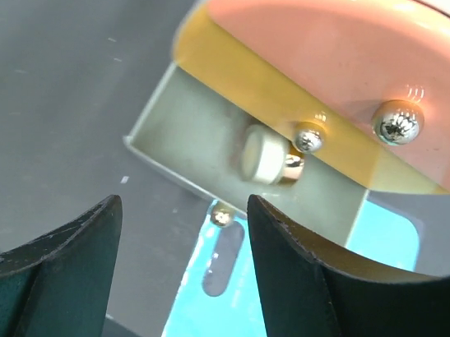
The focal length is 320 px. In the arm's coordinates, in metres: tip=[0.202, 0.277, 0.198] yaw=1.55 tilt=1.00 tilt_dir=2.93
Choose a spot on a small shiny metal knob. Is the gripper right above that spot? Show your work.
Small shiny metal knob: pixel (398, 122)
Spot straight below the gripper: (132, 194)
Error right in the picture ≈ 0.099 m
Error up in the picture ≈ 0.039 m
Picture right, in the arm's axes = (cos(yaw), sin(yaw)) = (cos(1.55), sin(1.55)) = (0.021, 1.000)
Picture up, in the arm's axes = (-sin(yaw), cos(yaw)) = (-1.000, 0.021)
Move = error right × picture right + error up × picture up = 0.099 × (0.021, 1.000) + 0.039 × (-1.000, 0.021) = (-0.037, 0.100) m
Target = tip + move = (0.202, 0.277) + (-0.037, 0.100) = (0.165, 0.377) m
Length of the move = √((-0.037)² + 0.100²) = 0.107 m
Lined up (within 0.02 m)? 0.107 ≥ 0.02, so no
